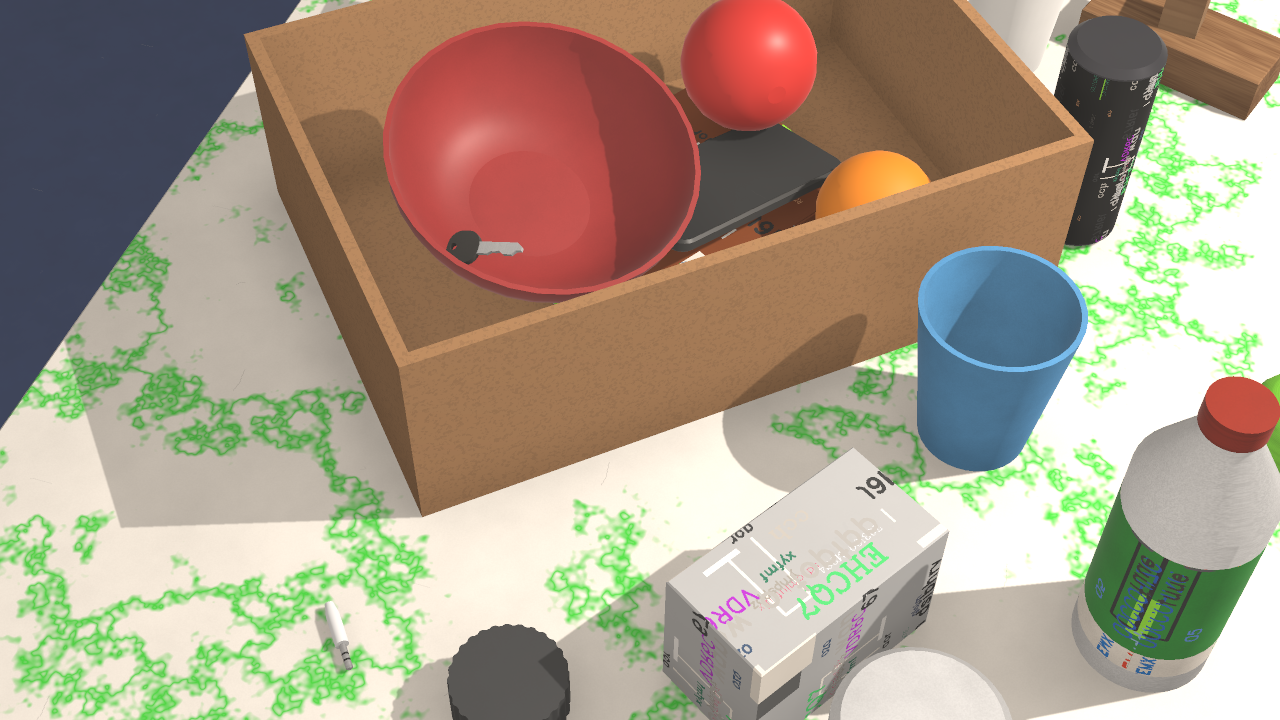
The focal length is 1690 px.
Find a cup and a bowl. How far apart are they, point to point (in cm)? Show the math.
Cup: pixel (996, 329), depth ≈ 89.1 cm
Bowl: pixel (541, 159), depth ≈ 94.1 cm
Offset across the image ≈ 26.1 cm
Depth offset = 94.1 − 89.1 = 5.0 cm
Total distance = √(offset across the image² + depth offset²) = √(26.1² + 5.0²) = 26.6 cm
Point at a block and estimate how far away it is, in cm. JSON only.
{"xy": [1209, 60], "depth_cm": 105.6}
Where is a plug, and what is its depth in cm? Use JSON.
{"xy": [338, 632], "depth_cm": 81.4}
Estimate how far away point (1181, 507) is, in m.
0.709
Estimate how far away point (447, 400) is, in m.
0.806
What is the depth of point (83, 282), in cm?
218.3
